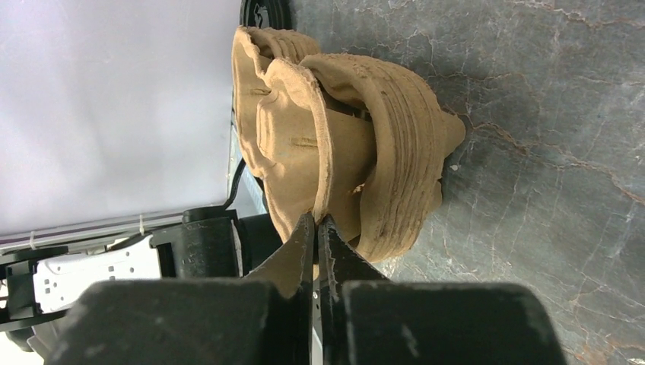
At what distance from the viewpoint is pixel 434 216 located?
0.21m

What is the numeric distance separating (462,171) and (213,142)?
0.54 meters

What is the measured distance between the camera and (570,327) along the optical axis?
5.74 inches

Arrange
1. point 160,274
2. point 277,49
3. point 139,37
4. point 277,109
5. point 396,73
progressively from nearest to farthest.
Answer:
point 396,73, point 277,109, point 277,49, point 160,274, point 139,37

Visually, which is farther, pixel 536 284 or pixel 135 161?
pixel 135 161

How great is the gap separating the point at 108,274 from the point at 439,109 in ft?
1.21

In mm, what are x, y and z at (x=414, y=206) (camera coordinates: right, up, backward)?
(42, -10, -147)

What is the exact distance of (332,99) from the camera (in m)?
0.15

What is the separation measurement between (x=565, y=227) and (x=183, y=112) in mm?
573

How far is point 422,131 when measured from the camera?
136mm

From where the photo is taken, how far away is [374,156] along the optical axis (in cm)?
14.5

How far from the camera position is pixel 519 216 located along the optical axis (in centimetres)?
16.0

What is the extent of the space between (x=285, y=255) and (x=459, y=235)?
0.14 meters

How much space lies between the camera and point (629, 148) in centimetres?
12.0

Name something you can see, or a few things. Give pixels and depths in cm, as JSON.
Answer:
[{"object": "uppermost carrier", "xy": [285, 129], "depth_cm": 19.9}, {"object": "grey marbled table", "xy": [548, 114], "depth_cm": 14.3}]

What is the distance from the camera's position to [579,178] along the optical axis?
0.14 m

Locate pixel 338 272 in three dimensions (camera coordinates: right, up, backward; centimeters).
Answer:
(0.4, -2.2, -8.1)

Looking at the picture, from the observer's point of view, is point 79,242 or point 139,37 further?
point 79,242
